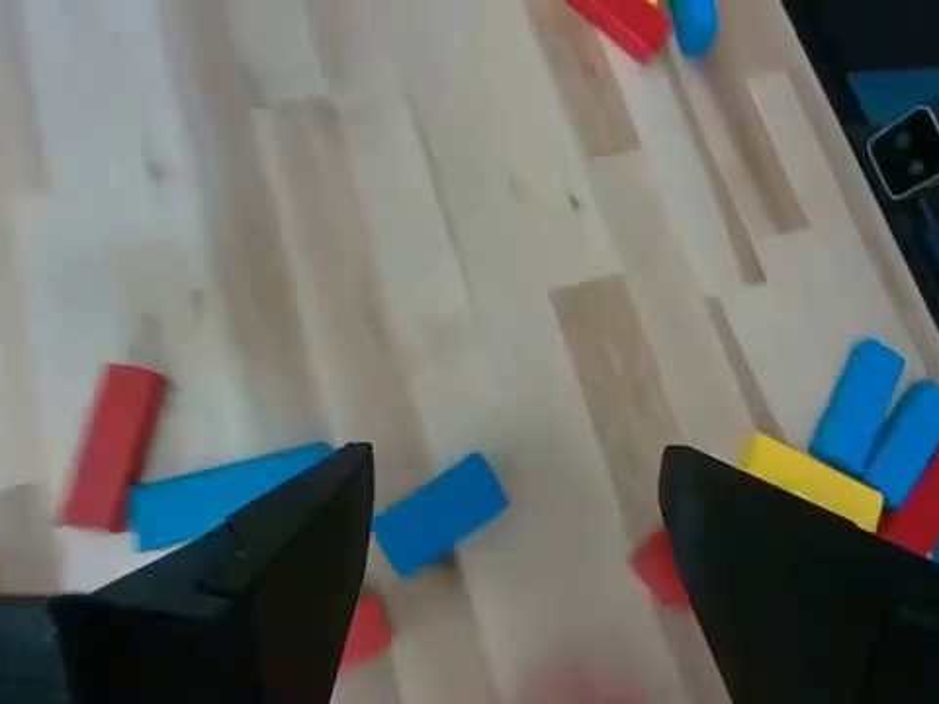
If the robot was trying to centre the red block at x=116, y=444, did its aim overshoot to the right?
yes
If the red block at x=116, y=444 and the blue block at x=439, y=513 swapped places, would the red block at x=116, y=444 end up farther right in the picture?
yes
